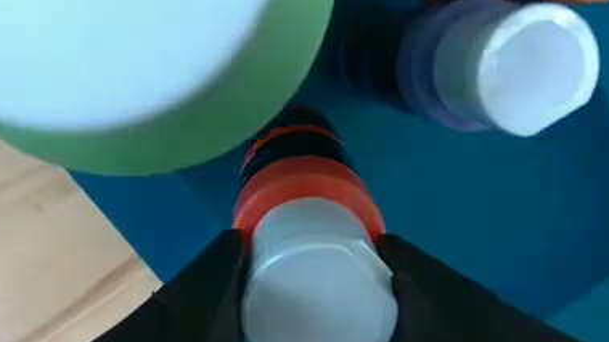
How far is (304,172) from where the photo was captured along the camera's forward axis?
111 millimetres

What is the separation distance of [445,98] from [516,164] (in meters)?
0.12

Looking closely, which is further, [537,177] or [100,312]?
[537,177]

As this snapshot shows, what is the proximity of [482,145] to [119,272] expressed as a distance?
159 mm

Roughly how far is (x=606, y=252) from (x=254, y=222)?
21.1 centimetres

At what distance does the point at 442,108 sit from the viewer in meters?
0.13

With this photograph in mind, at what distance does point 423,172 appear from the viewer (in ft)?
0.73

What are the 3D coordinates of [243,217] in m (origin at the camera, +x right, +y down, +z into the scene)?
(-0.013, 0.010, 0.109)

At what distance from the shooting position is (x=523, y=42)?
0.347 ft

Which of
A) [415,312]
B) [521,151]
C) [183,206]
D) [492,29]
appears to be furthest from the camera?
[521,151]

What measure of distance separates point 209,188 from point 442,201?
0.10m

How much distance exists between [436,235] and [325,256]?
0.16 metres

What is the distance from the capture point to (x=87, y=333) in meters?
0.21

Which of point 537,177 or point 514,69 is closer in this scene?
point 514,69

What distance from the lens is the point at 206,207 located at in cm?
20.6

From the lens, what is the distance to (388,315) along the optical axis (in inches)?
3.54

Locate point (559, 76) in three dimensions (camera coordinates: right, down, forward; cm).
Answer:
(5.2, -1.9, 10.9)

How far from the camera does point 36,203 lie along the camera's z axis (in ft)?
0.63

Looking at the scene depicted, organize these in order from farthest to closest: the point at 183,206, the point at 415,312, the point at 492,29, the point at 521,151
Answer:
the point at 521,151, the point at 183,206, the point at 492,29, the point at 415,312

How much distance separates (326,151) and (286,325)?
5.2 centimetres

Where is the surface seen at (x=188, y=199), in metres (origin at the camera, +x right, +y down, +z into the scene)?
(-0.046, 0.011, 0.203)

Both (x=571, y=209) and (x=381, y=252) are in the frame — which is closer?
(x=381, y=252)

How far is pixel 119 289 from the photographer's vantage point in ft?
0.68
